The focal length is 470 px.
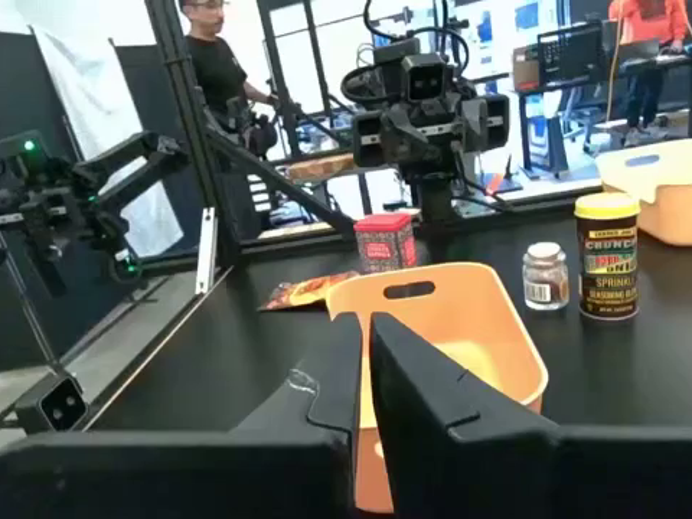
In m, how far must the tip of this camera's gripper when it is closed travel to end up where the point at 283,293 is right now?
0.527

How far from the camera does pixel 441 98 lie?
0.568 m

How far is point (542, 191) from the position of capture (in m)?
0.792

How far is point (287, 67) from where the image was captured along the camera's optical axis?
3545 mm

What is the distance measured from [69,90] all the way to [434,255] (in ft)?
9.082

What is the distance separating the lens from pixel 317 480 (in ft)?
0.112

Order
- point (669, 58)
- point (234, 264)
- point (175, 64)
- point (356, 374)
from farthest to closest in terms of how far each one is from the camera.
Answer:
point (669, 58), point (234, 264), point (175, 64), point (356, 374)

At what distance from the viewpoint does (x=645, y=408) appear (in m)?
0.324

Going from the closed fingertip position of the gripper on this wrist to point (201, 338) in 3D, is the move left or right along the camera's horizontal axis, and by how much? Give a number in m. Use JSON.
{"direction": "left", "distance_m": 0.183}

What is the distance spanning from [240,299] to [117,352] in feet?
6.915

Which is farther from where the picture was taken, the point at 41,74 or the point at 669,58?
the point at 669,58

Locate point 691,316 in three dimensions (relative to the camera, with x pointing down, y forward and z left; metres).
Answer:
(0.049, 0.413, -0.298)

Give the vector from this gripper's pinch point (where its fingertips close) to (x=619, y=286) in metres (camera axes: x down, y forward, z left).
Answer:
(0.005, 0.306, -0.232)

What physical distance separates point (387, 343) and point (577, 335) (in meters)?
0.390

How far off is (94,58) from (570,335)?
3.244 meters

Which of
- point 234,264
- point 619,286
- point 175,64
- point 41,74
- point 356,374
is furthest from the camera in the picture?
point 41,74

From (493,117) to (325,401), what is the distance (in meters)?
0.565

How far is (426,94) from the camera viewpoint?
56.1cm

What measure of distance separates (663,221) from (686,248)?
4.1 centimetres

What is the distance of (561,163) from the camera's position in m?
3.777

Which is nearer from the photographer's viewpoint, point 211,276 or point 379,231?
point 379,231

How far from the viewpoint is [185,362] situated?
1.680 feet

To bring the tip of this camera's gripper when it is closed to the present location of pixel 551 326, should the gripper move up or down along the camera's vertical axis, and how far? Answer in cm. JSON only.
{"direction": "down", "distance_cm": 4.4}

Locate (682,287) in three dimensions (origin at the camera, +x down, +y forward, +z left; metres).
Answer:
(0.027, 0.460, -0.324)

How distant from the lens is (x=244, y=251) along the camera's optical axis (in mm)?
814

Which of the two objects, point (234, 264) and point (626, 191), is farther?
point (234, 264)

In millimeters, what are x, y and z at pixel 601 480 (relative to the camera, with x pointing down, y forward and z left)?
(17, 35, -19)
